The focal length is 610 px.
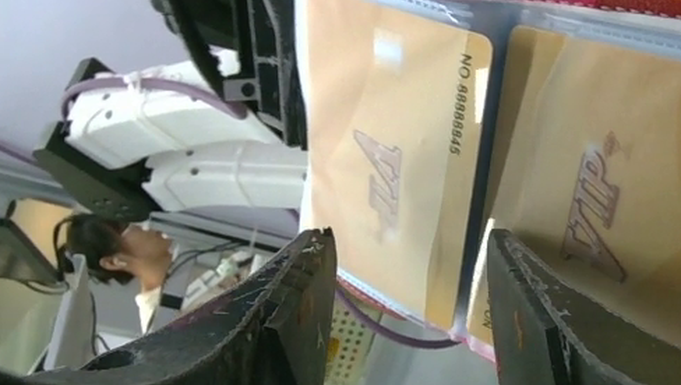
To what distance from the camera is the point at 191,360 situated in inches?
2.94

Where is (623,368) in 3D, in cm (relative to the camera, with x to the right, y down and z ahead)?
(3.2, 2.0, 6.6)

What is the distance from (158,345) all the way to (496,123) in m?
0.09

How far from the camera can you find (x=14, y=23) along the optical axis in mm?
752

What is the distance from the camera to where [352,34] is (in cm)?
14.8

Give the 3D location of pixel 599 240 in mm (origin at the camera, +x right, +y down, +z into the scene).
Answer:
(55, 10, 122)

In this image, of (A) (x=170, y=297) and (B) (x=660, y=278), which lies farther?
(A) (x=170, y=297)

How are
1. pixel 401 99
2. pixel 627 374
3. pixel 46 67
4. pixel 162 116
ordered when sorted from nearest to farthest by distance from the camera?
pixel 627 374 → pixel 401 99 → pixel 162 116 → pixel 46 67

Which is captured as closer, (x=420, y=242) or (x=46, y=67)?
(x=420, y=242)

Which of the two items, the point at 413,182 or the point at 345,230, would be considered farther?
the point at 345,230

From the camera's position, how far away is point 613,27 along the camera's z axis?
0.363ft

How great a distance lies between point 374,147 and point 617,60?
6.5cm

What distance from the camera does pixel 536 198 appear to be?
5.18 inches

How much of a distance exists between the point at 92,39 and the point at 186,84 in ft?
1.31

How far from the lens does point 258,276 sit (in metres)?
0.11

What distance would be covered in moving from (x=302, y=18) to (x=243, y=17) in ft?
0.35

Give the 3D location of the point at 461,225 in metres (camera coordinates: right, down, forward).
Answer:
(0.030, 0.008, 0.147)

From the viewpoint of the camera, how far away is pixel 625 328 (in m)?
0.08

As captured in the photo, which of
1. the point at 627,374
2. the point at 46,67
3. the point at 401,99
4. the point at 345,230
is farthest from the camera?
the point at 46,67

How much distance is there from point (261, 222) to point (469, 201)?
725mm

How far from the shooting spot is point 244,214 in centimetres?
85.0

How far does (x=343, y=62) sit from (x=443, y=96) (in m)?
0.03

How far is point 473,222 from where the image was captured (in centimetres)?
14.6
